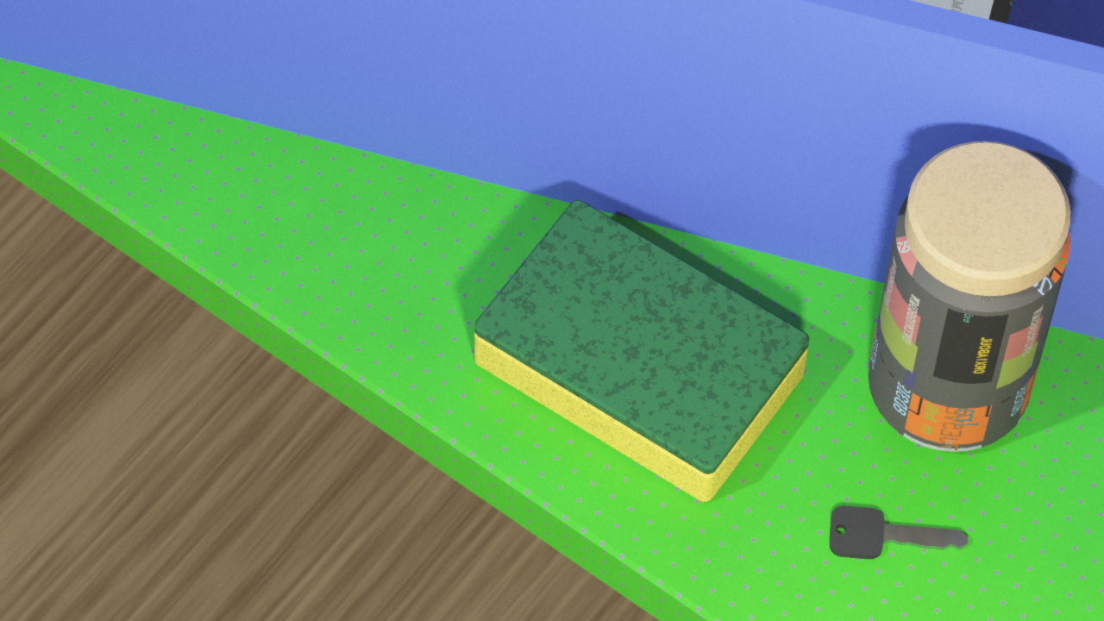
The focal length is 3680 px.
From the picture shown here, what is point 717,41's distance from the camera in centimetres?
130.6

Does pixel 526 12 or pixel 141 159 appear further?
pixel 141 159

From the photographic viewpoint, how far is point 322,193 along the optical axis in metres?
1.427

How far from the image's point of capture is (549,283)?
1.375 m

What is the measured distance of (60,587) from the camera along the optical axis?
2.224 m

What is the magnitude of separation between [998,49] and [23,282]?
1.176 m

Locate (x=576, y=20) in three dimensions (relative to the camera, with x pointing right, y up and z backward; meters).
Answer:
(0.009, 0.104, -1.319)

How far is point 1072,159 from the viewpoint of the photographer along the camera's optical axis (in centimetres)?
130.6

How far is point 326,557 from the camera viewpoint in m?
2.237

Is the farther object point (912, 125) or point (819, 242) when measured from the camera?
point (819, 242)

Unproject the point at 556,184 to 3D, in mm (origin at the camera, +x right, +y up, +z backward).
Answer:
(2, 49, -1418)

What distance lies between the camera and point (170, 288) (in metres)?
2.329

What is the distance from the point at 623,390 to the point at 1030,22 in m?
0.248

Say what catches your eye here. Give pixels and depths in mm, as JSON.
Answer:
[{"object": "sponge", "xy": [641, 349], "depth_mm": 1362}]

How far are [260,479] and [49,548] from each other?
135 millimetres

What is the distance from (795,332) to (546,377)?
0.094m

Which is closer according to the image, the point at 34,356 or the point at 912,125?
the point at 912,125

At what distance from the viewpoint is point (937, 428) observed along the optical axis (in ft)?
4.446
